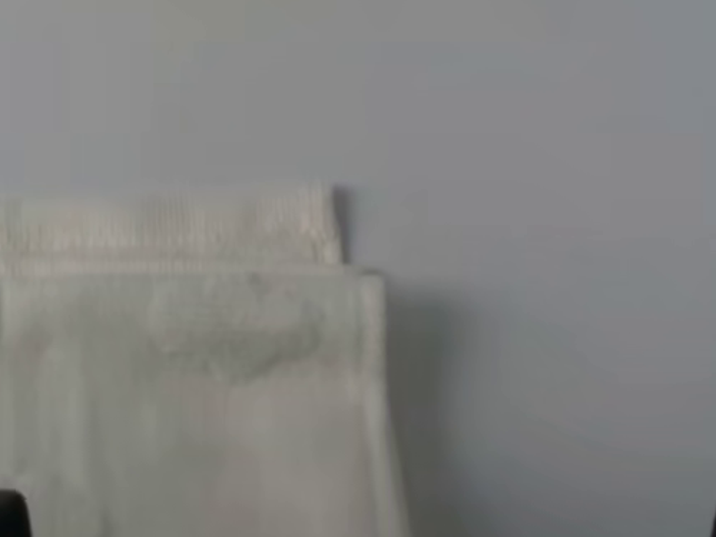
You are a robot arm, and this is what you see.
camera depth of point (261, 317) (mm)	201
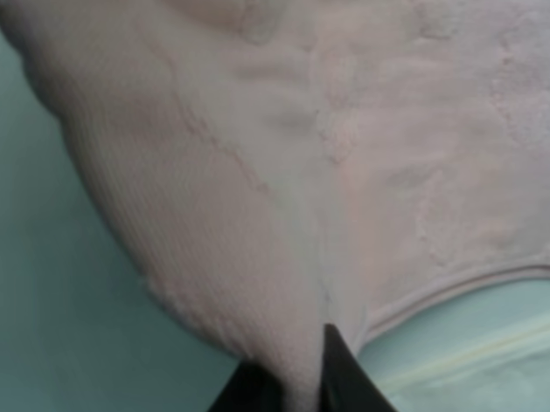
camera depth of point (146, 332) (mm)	213
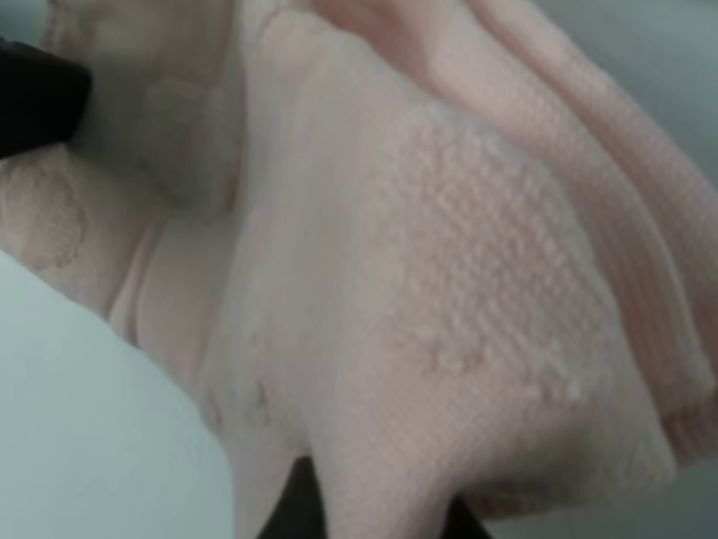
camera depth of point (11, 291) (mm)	248
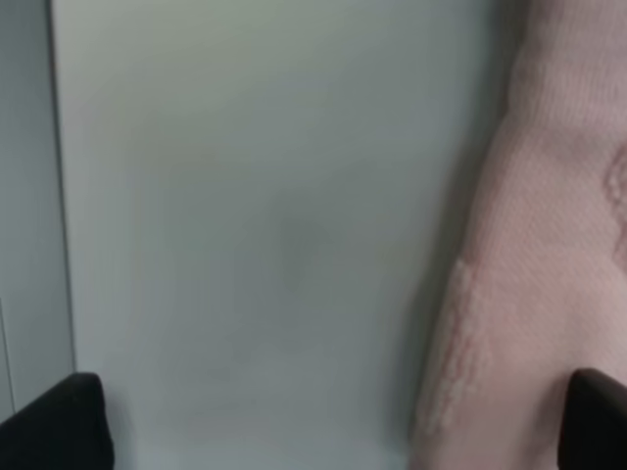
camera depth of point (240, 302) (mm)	127
